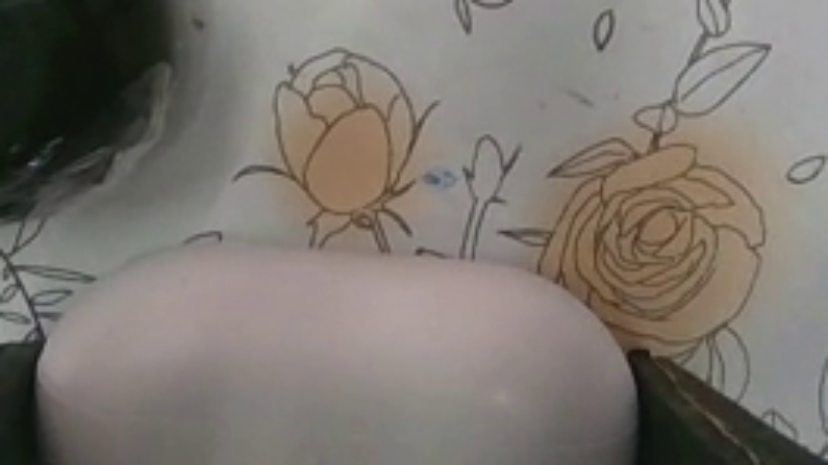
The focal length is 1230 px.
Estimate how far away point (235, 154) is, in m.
0.14
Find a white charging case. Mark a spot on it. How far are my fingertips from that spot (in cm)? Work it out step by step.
Where the fingertips would meet: pixel (339, 381), depth ≈ 14.9 cm
White charging case: pixel (273, 416), depth ≈ 12.8 cm
Ahead = object depth - fingertip depth = 12.8 - 14.9 = -2.1 cm
Right of the fingertips ≈ -0.7 cm
Down from the fingertips ≈ 0.1 cm
Straight-line distance = √(ahead² + right² + down²) = √((-2.1)² + (-0.7)² + 0.1²) = 2.2 cm
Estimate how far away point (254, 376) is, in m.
0.13
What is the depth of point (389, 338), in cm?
12.8
